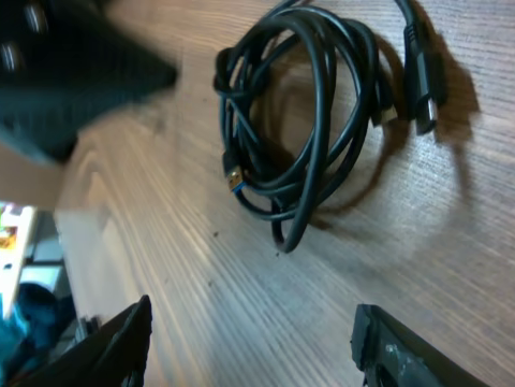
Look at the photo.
> If I'm looking through this camera, how far away is the plug near (424, 68)? Give it in cm. Just the number.
13.8
> Could you tell me whether the plug near (424, 68) would fit into a gap 3 centimetres wide? Yes or no?
yes
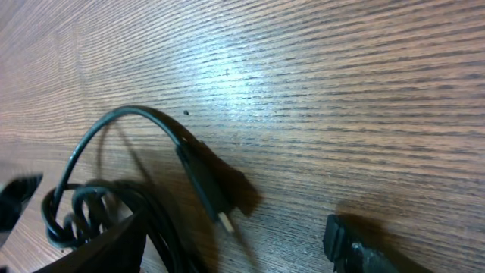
> If I'm looking through this camera, how far away is the plug near (214, 201)? Give it in cm. Just the number.
12.0
